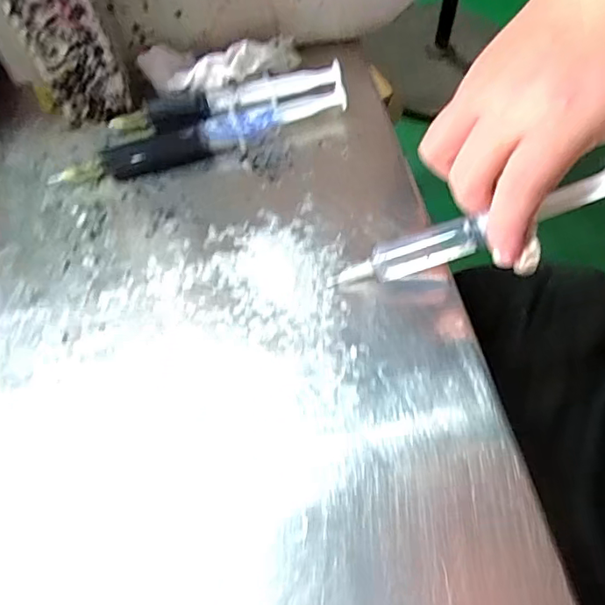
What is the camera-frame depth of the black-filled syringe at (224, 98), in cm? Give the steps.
Edge pixels: (107, 126), (341, 74)
Real size across the view ~ 14.8 cm
Apparent size = sqrt((341 - 107)**2 + (126 - 74)**2) = 240 px
Focal length ~ 550 px
Distance from the camera = focal length * real size / apparent size = 550 * 14.8 / 240 = 33.9 cm
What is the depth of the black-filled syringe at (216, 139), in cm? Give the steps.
Edge pixels: (48, 179), (347, 102)
Real size across the view ~ 18.3 cm
Apparent size = sqrt((347 - 48)**2 + (179 - 102)**2) = 309 px
Distance from the camera = focal length * real size / apparent size = 550 * 18.3 / 309 = 32.6 cm
